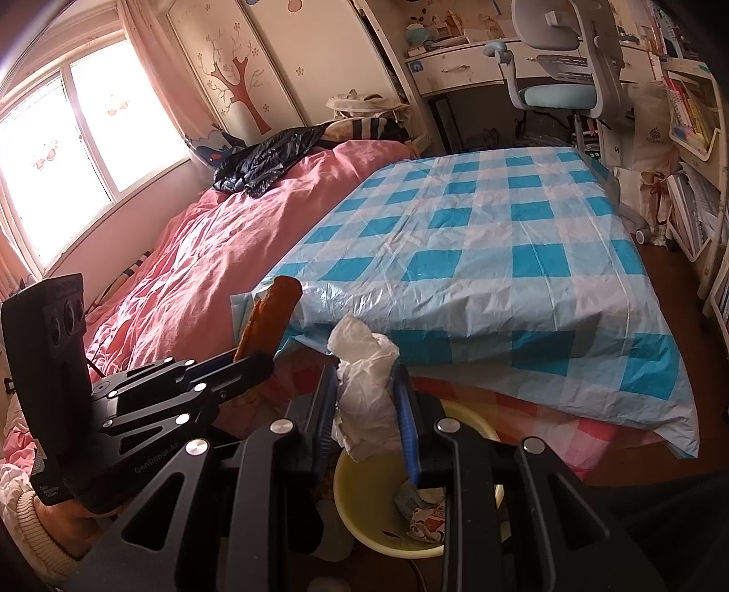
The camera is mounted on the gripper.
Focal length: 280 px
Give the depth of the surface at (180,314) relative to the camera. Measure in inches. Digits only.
15.0
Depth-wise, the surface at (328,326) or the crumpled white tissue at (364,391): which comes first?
crumpled white tissue at (364,391)
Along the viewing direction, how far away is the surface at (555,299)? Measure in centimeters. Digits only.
18.0
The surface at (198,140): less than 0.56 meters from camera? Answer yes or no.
No
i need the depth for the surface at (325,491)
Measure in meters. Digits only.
0.458
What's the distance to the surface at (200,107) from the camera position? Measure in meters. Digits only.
1.151
